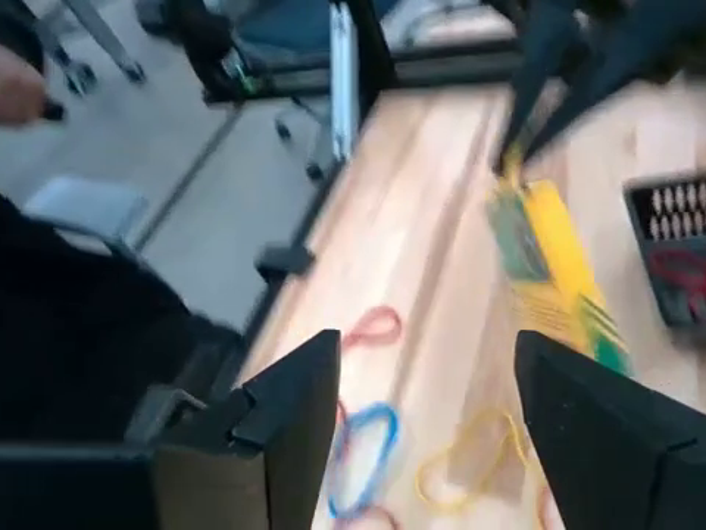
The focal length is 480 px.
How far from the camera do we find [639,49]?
149mm

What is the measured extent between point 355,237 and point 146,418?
0.226 m

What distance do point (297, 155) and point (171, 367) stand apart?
1.505 m

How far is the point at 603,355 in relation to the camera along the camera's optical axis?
0.139m

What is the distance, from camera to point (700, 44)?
0.147 meters

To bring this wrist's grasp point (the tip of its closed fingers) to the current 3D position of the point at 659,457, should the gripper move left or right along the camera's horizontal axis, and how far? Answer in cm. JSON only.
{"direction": "right", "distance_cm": 2.0}

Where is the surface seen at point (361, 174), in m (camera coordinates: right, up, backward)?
(0.009, 0.095, -0.502)

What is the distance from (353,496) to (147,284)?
2.052ft

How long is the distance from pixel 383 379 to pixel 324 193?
0.227 metres

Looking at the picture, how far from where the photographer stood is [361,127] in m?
0.553

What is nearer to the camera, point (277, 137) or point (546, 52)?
point (546, 52)

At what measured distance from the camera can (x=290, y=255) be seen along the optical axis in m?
0.456

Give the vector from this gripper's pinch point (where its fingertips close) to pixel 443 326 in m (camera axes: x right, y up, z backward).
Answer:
(0.052, -0.027, -0.251)

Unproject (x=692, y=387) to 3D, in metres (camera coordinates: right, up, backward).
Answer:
(0.204, -0.074, -0.272)

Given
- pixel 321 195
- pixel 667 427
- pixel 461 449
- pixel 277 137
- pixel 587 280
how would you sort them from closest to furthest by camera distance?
pixel 667 427 < pixel 587 280 < pixel 461 449 < pixel 321 195 < pixel 277 137

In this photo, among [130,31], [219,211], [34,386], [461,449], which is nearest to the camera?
[461,449]

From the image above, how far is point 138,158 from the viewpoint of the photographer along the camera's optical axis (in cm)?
261.9

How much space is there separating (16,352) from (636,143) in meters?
0.771

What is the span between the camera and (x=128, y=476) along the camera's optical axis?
3.6 centimetres

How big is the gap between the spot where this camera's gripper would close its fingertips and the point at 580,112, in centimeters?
10.8

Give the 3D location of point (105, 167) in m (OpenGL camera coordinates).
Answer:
(-1.352, 0.535, -2.693)

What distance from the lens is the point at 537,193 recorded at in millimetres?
149

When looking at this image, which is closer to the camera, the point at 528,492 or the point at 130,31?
the point at 528,492

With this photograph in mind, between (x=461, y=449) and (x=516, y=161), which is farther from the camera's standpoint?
(x=461, y=449)

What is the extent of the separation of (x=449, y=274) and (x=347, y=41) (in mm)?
290

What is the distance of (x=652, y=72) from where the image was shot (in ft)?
0.543

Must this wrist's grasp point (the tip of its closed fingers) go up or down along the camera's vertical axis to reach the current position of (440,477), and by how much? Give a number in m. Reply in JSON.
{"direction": "down", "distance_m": 0.115}
